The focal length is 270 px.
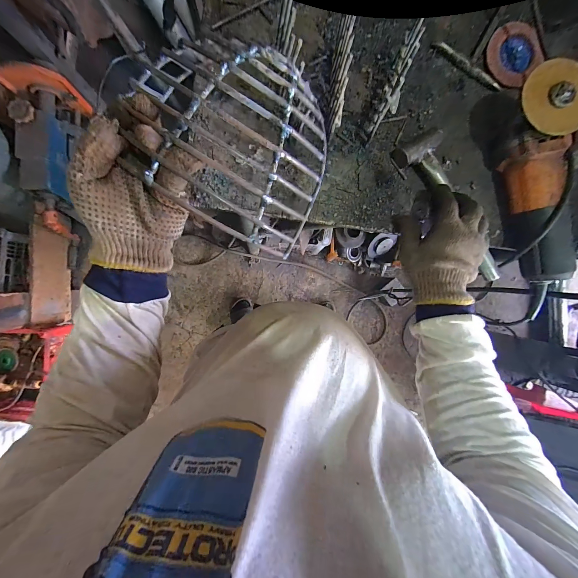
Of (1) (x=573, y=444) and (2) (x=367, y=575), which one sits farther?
(1) (x=573, y=444)

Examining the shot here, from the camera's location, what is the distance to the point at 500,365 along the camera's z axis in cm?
131.3

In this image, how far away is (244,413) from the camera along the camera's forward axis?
0.210 meters

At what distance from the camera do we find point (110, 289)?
0.857 feet

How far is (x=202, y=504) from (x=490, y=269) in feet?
1.518

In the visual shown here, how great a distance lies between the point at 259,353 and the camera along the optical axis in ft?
0.888

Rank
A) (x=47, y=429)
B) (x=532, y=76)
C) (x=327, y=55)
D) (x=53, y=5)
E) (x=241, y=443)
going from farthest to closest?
(x=53, y=5)
(x=327, y=55)
(x=532, y=76)
(x=47, y=429)
(x=241, y=443)

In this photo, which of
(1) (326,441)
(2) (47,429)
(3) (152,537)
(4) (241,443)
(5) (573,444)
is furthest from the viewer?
(5) (573,444)

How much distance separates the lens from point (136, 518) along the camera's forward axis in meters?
0.140

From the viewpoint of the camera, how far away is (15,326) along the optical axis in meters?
0.939

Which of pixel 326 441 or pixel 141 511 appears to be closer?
pixel 141 511

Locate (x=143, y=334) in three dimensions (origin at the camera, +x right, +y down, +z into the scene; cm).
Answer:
(-15.2, 4.7, 28.2)

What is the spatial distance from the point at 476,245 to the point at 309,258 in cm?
96.8

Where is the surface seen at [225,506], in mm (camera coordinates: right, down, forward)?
(-35, 119, 147)

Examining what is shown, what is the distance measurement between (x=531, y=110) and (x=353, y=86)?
236 millimetres

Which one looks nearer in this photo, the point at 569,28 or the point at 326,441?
the point at 326,441

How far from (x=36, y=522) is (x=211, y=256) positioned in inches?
45.95

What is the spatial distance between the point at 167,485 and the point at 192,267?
1.186 meters

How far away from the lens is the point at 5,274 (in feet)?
3.103

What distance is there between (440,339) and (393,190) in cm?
23.1

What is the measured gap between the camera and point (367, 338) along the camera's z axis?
135.2 centimetres

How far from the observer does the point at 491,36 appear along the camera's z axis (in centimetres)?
41.9

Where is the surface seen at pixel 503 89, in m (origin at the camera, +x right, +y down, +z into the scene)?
(0.343, -0.319, 0.430)
